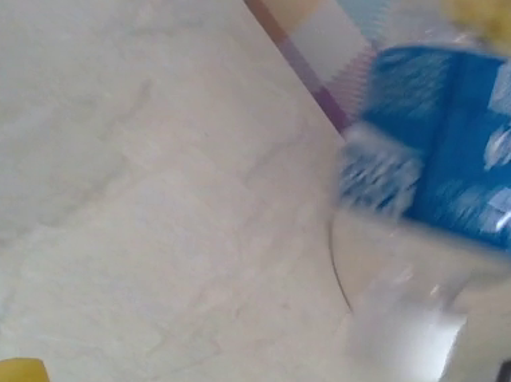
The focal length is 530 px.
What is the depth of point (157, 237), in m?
0.393
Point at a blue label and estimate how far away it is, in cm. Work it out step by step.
Pixel: (466, 144)
Edge pixels: (436, 228), (491, 57)
Size in pixels = √((491 − 436)² + (228 − 57)²) = 180 px
Actual size ≈ 4.3 cm
Distance = focal length × actual size / size in pixels = 530 × 4.3 / 180 = 12.7 cm
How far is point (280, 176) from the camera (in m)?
0.536
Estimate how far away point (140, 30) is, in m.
0.508
